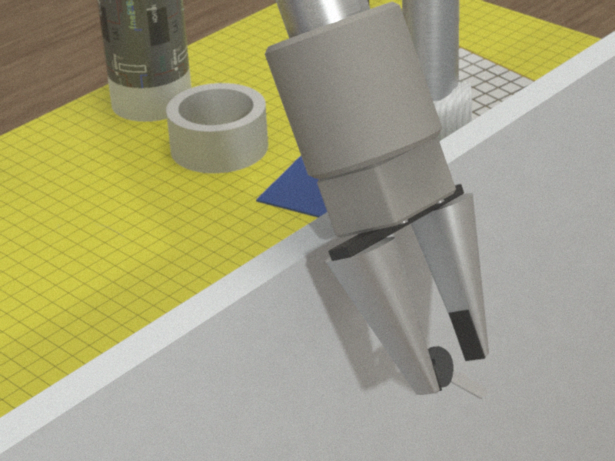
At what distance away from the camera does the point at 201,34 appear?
135.99 inches

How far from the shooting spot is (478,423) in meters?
0.98

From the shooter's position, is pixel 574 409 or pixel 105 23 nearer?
pixel 574 409

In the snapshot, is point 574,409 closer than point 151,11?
Yes

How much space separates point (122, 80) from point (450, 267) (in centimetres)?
77.4

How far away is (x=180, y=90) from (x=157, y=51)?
2.26 inches

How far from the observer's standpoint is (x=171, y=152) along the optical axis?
1416mm

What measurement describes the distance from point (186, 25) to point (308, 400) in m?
2.78

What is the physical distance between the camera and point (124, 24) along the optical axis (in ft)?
4.65

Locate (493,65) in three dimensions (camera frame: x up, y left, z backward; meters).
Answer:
(0.180, -0.202, -1.515)

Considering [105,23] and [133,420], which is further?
[105,23]

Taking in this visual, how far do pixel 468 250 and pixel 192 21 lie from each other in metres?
2.84

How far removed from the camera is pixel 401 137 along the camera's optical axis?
69.6cm

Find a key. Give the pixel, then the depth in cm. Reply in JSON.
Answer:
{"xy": [449, 374], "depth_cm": 74.2}

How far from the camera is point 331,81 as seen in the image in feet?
2.27

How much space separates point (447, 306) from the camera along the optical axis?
2.509ft

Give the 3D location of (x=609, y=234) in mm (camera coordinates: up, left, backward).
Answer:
(-3, -222, -1023)

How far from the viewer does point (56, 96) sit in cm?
321.6
